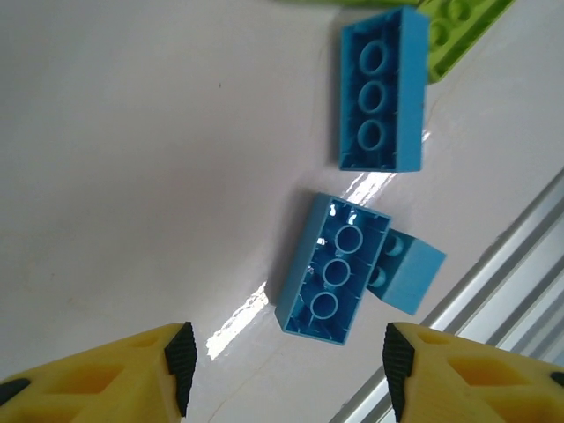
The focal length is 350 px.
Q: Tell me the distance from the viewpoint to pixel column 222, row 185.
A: The depth is 6.3 inches.
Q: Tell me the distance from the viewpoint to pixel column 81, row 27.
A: The depth is 5.4 inches.
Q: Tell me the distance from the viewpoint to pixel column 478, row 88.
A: The depth is 7.1 inches.
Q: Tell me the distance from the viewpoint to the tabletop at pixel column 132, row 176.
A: The depth is 5.9 inches.
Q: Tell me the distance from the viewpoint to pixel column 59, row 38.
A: The depth is 5.4 inches.
